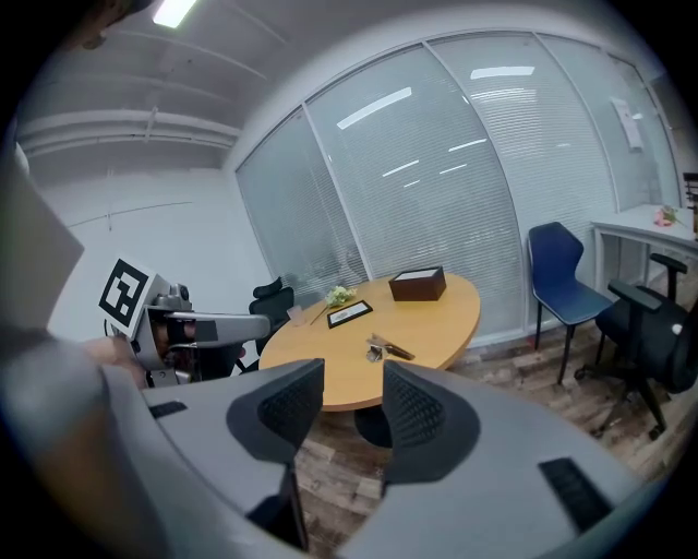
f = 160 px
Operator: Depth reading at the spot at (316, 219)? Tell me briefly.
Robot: 51.1 inches.
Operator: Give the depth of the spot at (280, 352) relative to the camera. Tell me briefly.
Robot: Approximately 23.9 inches.
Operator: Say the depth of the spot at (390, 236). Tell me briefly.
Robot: Somewhere near 43.7 inches.
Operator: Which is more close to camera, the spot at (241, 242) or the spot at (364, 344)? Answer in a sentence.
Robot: That would be the spot at (364, 344).
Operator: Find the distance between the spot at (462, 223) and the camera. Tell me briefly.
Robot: Maybe 35.4 inches.
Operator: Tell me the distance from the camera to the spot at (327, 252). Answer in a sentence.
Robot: The camera is 53.5 inches from the spot at (327, 252).
